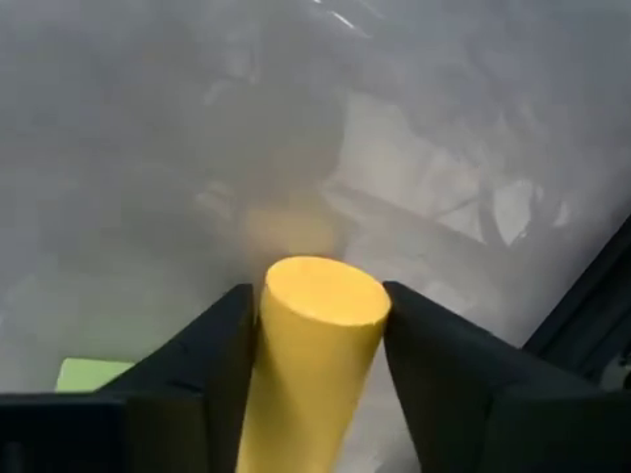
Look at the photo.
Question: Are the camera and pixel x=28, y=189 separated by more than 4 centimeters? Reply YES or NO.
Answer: YES

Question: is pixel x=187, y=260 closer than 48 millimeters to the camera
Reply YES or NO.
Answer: NO

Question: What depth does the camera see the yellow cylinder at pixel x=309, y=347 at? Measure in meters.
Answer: 0.089 meters

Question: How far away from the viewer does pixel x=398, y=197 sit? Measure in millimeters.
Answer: 121 millimeters

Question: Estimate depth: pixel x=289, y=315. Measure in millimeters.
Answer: 88 millimeters

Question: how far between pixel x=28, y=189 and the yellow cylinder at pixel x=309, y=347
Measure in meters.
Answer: 0.067 meters

